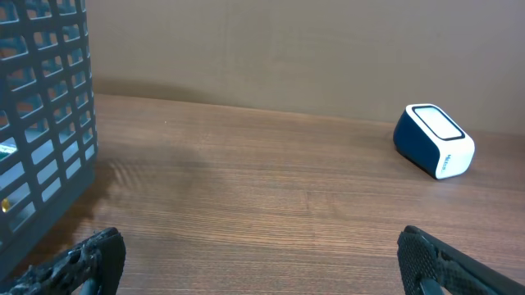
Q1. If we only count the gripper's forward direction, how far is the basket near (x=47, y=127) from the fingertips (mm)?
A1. 154 millimeters

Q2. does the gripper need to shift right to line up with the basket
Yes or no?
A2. no

